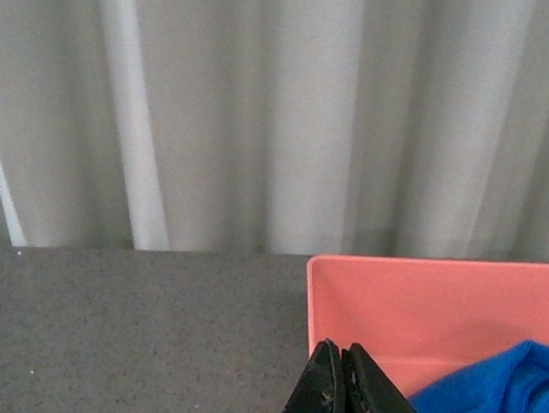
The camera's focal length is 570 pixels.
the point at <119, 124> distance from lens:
591 millimeters
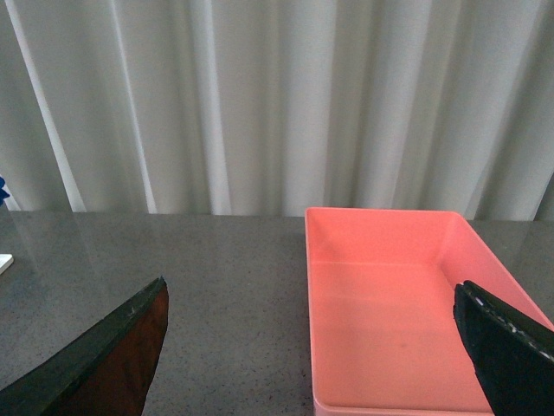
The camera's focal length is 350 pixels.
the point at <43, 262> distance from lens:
596 millimeters
